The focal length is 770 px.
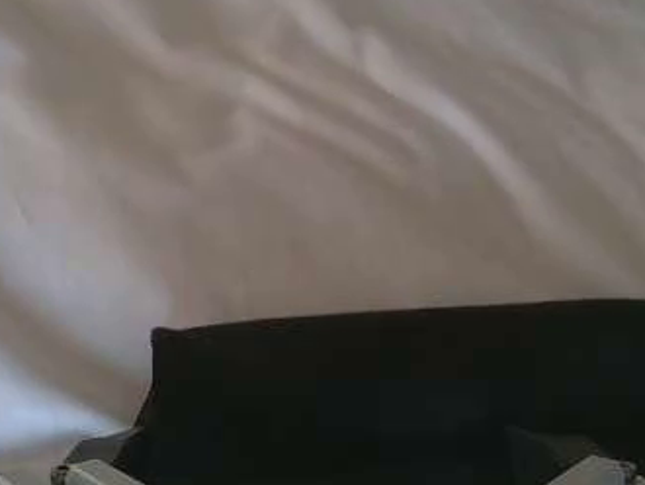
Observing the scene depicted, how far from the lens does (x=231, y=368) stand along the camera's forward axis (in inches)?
9.39

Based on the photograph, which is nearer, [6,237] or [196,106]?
[6,237]

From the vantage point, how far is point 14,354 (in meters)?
0.227

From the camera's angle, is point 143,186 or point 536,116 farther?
point 536,116

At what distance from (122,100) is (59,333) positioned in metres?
0.101

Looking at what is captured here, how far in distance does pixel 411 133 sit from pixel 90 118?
12.3 centimetres

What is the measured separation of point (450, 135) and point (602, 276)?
7.9 cm

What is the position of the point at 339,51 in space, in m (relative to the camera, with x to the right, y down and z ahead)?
(0.007, -0.080, 0.326)

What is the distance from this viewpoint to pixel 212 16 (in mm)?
327

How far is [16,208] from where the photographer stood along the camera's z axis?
0.255 m

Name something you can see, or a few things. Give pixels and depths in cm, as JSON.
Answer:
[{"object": "T-shirt", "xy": [540, 392], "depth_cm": 25.4}]

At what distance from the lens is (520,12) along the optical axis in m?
0.363

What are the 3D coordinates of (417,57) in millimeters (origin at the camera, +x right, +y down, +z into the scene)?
(40, -78, 332)

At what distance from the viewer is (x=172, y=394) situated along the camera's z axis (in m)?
0.232

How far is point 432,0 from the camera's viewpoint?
1.158 feet

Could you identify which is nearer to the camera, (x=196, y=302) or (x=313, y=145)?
(x=196, y=302)

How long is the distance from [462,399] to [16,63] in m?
0.204

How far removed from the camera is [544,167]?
31.1 cm
